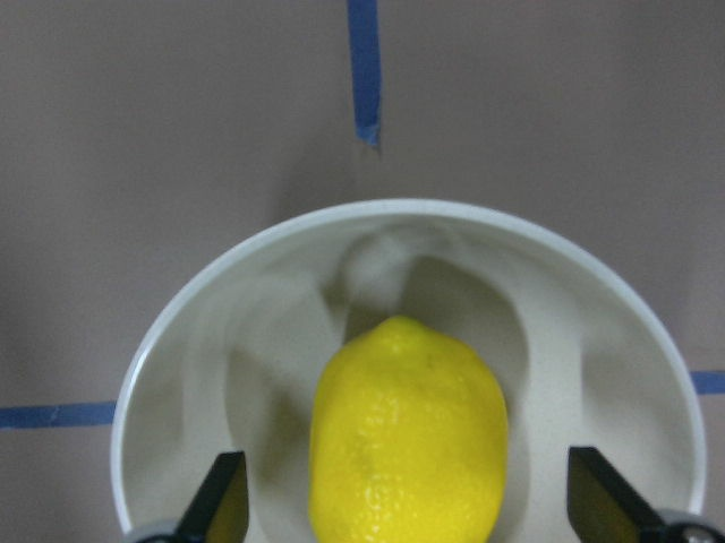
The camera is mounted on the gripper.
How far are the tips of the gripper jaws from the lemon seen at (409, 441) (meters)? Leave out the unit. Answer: 0.018
